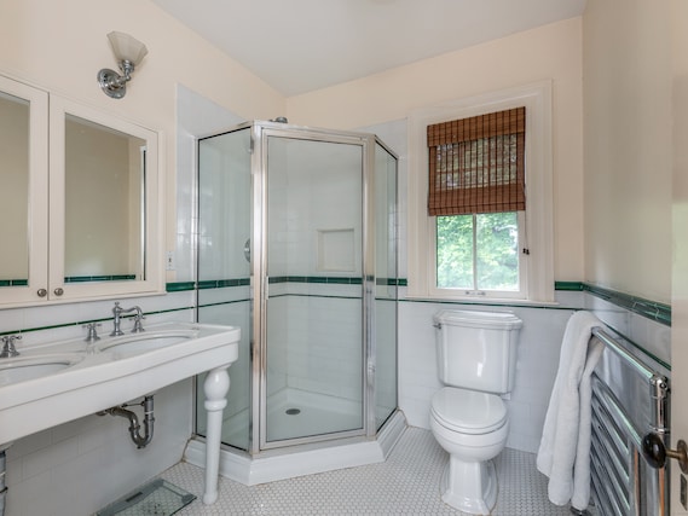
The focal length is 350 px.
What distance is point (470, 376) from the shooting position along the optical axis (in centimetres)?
198

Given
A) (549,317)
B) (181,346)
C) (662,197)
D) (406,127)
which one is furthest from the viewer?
(406,127)

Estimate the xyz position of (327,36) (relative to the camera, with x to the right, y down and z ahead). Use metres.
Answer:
(-0.11, -1.36, 2.13)

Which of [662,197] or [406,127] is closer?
[662,197]

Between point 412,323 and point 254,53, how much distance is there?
2095 millimetres

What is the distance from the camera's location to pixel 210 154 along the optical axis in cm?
205

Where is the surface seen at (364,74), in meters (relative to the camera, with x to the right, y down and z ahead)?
(0.14, -1.34, 2.54)

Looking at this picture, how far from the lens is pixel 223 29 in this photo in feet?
6.68

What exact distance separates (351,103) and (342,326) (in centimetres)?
166

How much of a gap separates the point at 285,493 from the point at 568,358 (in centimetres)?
142

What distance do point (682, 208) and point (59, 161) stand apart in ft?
6.30

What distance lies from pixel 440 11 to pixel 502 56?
523mm

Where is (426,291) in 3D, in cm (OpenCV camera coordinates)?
(55, 23, 237)

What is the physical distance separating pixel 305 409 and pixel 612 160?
78.7 inches

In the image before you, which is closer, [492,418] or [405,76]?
[492,418]

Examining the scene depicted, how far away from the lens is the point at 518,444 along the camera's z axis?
2.14 m

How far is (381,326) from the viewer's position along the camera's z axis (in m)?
2.25

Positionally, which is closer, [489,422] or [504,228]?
[489,422]

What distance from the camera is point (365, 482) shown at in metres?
1.79

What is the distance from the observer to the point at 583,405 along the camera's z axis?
1.28m

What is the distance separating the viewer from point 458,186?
224 cm

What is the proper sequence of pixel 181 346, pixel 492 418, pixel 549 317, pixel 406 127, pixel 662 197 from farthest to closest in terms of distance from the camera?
pixel 406 127, pixel 549 317, pixel 492 418, pixel 181 346, pixel 662 197

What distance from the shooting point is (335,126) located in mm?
2685
